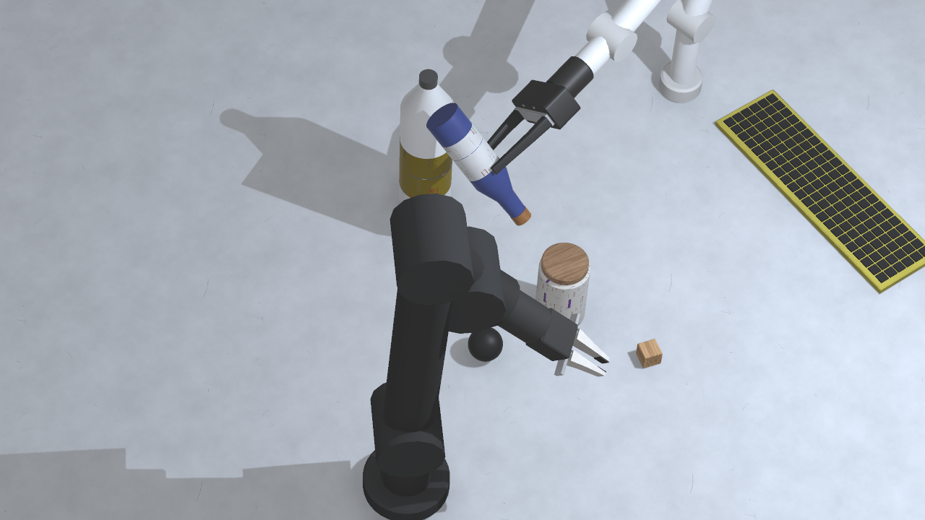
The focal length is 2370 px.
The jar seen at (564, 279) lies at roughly 374 centimeters from the camera.
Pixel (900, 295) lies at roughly 392 centimeters from the camera.
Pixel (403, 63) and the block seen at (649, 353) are 75 centimeters apart.
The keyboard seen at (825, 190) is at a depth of 402 centimeters.
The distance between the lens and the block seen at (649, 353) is 380 centimeters.
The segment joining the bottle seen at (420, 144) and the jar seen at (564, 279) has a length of 33 centimeters.
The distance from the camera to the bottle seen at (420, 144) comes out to 383 centimeters.
